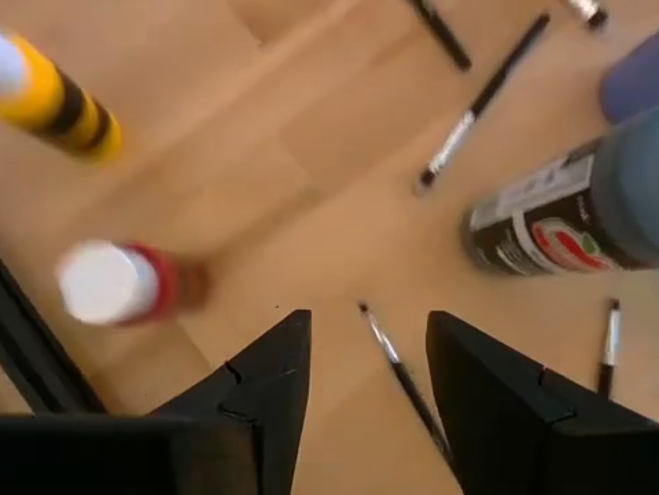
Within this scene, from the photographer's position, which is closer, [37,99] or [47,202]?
[37,99]

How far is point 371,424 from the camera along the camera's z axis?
244 millimetres

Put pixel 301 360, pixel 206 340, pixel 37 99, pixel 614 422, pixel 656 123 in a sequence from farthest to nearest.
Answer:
pixel 206 340, pixel 37 99, pixel 656 123, pixel 301 360, pixel 614 422

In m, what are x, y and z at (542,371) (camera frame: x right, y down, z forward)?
(0.035, 0.020, 0.072)

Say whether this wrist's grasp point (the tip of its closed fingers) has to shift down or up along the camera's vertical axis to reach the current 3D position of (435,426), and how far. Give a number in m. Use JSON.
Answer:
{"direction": "down", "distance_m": 0.079}

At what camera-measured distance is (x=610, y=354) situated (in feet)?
0.820

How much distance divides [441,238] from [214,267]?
13.0 cm

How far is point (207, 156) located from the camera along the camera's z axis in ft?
0.832

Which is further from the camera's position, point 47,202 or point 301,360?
point 47,202

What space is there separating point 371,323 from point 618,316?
143 millimetres

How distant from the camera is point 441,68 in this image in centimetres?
26.5

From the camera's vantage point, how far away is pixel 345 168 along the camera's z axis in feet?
0.843

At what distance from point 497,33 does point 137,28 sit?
0.214 metres

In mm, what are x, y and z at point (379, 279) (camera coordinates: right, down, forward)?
(28, 18, 252)

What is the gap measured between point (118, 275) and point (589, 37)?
0.295 m

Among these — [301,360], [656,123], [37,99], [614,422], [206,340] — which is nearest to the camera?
[614,422]

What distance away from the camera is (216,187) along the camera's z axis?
0.252m

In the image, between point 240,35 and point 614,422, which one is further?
point 240,35

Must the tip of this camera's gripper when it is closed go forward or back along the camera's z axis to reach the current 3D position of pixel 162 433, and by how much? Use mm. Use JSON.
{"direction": "back", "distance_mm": 75}

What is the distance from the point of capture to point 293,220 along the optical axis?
25.3cm

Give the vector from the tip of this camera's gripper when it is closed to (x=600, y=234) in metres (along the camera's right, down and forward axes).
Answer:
(0.075, -0.024, 0.028)

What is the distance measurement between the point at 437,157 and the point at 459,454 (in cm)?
19.8

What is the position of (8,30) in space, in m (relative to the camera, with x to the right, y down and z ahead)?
(-0.186, -0.125, 0.255)

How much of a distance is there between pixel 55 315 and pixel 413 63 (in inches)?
9.84

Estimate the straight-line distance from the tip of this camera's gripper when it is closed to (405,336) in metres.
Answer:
0.147

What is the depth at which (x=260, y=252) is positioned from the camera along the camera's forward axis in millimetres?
250

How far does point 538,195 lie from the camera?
168mm
